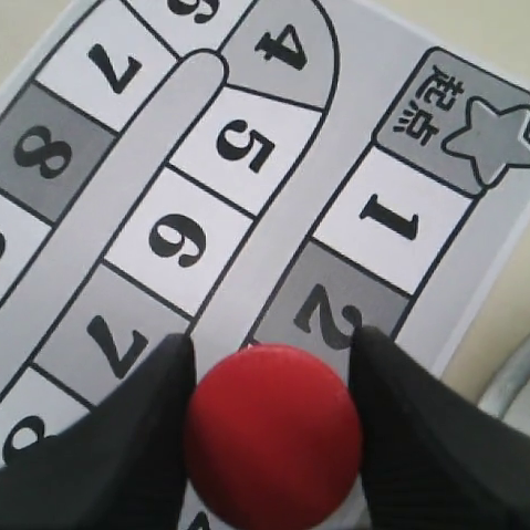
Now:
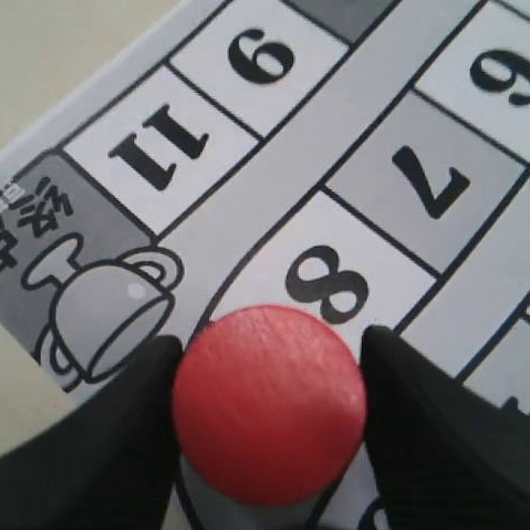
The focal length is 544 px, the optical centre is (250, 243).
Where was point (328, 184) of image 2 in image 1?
[35, 360]
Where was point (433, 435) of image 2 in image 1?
on the gripper
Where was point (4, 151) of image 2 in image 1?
out of view
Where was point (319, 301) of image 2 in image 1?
hidden
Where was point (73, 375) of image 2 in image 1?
out of view
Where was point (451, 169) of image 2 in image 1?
[134, 332]
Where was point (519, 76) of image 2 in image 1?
[188, 239]
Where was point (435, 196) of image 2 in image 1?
[120, 358]
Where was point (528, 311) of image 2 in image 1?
hidden
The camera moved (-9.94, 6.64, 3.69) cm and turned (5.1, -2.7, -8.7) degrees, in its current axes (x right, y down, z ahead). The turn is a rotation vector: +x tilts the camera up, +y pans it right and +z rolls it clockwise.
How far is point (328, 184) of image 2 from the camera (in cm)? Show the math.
Same point in image 1: (35, 360)
Lens distortion: small
Corrected for the turn = (35, 360) rotated by (-5.1, 2.7, 8.7) degrees = (41, 377)
Shift in x = 41 - 328 = -287 px
Pixels from centre = 41 - 250 = -209 px
Depth = (focal length * move right - pixels from centre * move ahead) / shift = (544 * (-9.94) - (-209) * 3.69) / (-287) = (-5407.36 - (-771.21)) / (-287) = -4636.15 / (-287) = 16.2 cm
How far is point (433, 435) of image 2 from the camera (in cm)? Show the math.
Same point in image 1: it moves with the camera, so can't triangulate
Depth by eye ~ 8.1 cm
